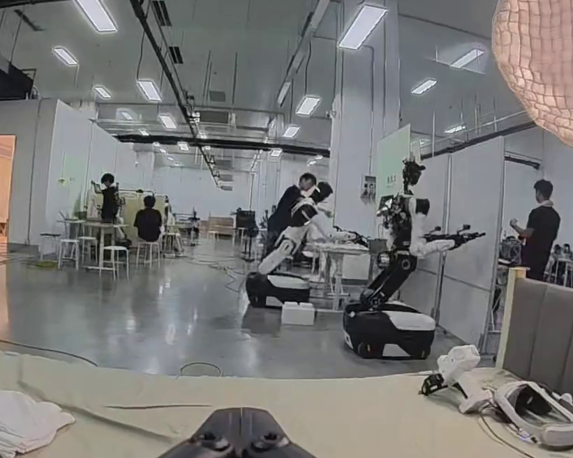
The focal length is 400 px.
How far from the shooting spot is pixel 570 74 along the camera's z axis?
121.9 centimetres

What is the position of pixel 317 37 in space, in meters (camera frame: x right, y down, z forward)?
(0.674, -3.748, 7.214)

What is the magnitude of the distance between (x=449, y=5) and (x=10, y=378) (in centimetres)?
793.5

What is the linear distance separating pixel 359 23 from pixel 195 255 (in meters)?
4.960

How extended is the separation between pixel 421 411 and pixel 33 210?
7273mm

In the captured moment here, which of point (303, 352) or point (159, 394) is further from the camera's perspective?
point (303, 352)

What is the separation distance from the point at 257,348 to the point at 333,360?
0.592 metres

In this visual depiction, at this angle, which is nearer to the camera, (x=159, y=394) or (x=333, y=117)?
(x=159, y=394)

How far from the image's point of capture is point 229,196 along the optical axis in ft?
26.126

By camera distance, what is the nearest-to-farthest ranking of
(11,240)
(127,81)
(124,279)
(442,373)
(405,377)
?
(442,373)
(405,377)
(124,279)
(11,240)
(127,81)

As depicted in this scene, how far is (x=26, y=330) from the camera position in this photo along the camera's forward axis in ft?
8.404

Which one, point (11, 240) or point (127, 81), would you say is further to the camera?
point (127, 81)

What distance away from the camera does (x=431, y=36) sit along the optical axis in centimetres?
725.9

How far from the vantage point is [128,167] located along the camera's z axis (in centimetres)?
720.2

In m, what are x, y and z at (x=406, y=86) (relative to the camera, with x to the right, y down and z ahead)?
(2.865, -3.348, 8.747)

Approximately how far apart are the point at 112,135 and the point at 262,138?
3170mm

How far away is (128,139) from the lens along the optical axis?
7.128m

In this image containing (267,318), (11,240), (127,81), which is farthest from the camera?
(127,81)

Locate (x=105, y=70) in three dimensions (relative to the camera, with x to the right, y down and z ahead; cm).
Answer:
(-365.8, -332.3, 716.8)

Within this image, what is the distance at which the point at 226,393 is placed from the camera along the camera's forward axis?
102.5cm

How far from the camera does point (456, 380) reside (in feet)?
3.506

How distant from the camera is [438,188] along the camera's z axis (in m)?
3.968

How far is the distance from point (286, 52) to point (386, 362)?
751.6cm
